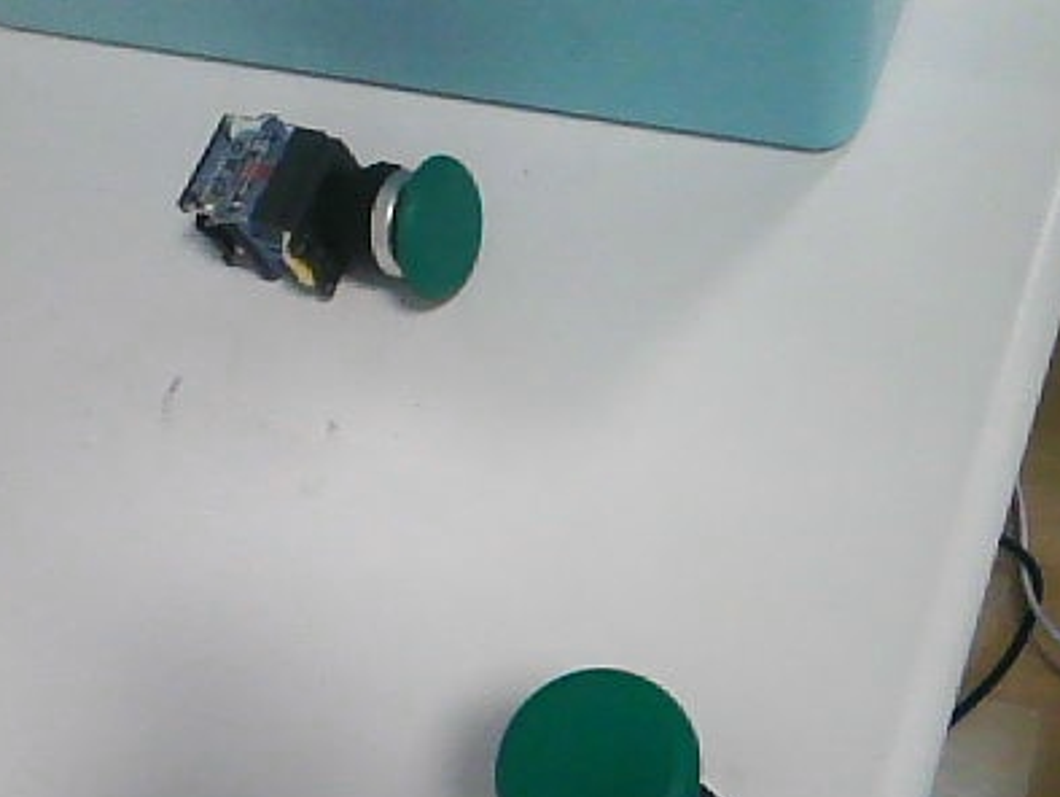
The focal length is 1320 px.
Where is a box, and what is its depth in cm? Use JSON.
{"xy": [778, 71], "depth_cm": 33.6}
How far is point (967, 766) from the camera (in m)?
1.090
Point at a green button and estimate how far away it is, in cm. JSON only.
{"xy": [598, 749], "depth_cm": 23.9}
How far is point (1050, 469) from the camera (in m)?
1.160
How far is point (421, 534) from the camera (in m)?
0.349
